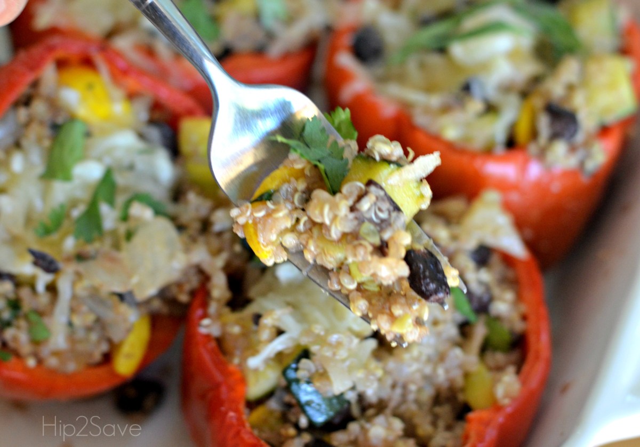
how far apart the stuffed red bell pepper at (341, 354) and the diced vegetable at (381, 176)
[A] 42 millimetres [B] 147 millimetres [C] 78 millimetres
[A] 42 millimetres
how far apart the green herb garnish at (320, 152) and pixel (197, 174)
[A] 16 millimetres [B] 25 millimetres [C] 60 millimetres [D] 39 millimetres
[C] 60 millimetres
how far apart pixel (374, 306) and the red bell pepper at (228, 382)
[A] 27 millimetres [B] 41 millimetres
[B] 41 millimetres
how far apart pixel (234, 264) and the black bean at (426, 276)
[A] 61 millimetres [B] 127 millimetres
[A] 61 millimetres
Tell me the distance from the viewpoint to the green herb garnish at (320, 152).
[A] 121 millimetres [B] 84 millimetres [C] 173 millimetres
[C] 173 millimetres
What depth would a depth sensor at the camera report for the red bell pepper at (228, 382)?
[A] 192 millimetres [B] 337 millimetres
[A] 192 millimetres
Give me the range from the camera to the stuffed red bell pepper at (341, 354).
[A] 188 millimetres [B] 803 millimetres [C] 1659 millimetres [D] 389 millimetres
[A] 188 millimetres
